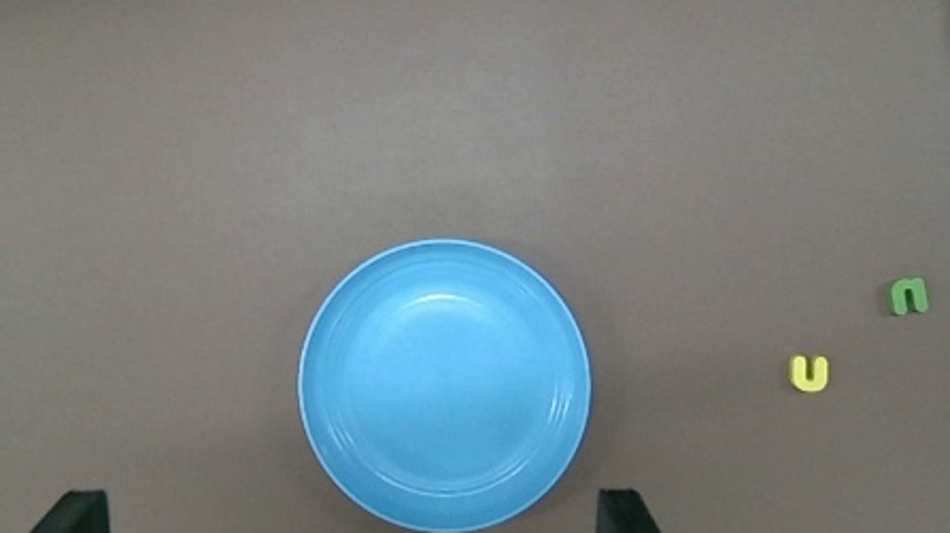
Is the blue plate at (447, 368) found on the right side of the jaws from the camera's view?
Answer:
yes
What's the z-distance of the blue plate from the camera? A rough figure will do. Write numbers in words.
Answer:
five hundred seventy-six millimetres
